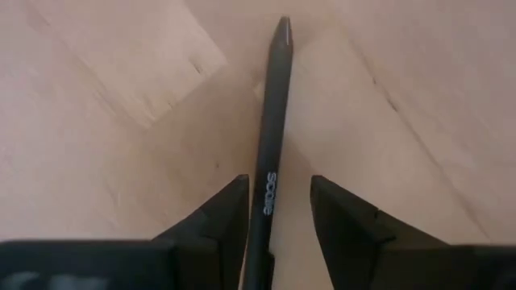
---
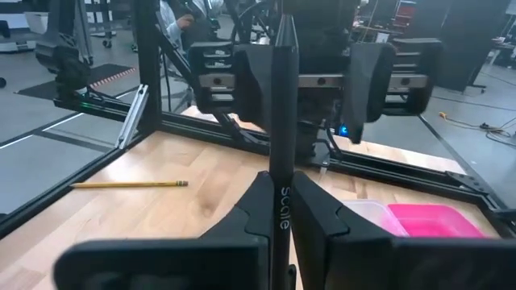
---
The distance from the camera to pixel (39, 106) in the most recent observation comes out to 232.0 cm.
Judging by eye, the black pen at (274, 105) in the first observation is 10.3 cm from the camera.
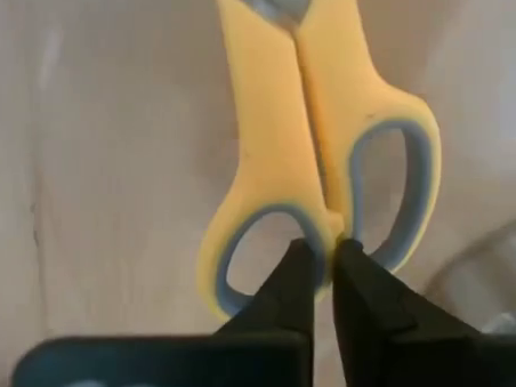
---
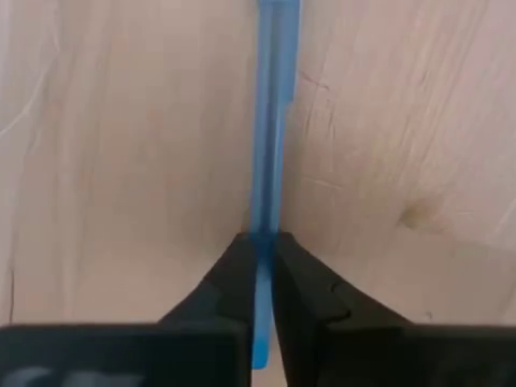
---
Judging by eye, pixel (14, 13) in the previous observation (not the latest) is 7.6 cm from the camera.
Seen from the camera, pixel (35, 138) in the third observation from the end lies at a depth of 187.1 cm.
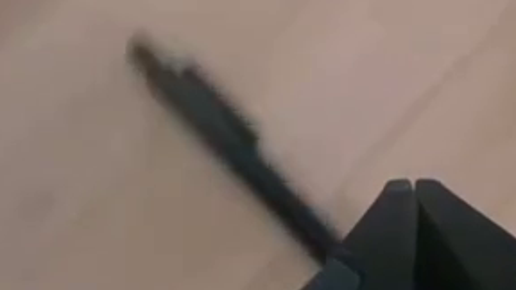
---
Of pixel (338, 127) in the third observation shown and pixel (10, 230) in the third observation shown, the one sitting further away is pixel (10, 230) in the third observation shown.
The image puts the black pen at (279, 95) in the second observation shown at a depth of 8.8 cm.
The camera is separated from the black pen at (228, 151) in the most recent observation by 16.9 cm.
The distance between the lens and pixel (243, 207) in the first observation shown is 8.4 cm.
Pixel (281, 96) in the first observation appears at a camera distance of 10.3 cm.
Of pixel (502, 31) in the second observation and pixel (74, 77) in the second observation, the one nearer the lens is pixel (74, 77) in the second observation.
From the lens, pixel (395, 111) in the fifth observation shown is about 17.5 cm away.
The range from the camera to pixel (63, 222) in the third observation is 11.4 cm.
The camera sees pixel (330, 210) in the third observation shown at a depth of 9.5 cm.
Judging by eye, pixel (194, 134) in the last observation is 16.8 cm from the camera.
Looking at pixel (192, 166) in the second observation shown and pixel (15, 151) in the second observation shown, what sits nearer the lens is pixel (192, 166) in the second observation shown.
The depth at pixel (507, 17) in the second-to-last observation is 8.0 cm.
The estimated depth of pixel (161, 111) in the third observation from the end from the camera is 9.4 cm.
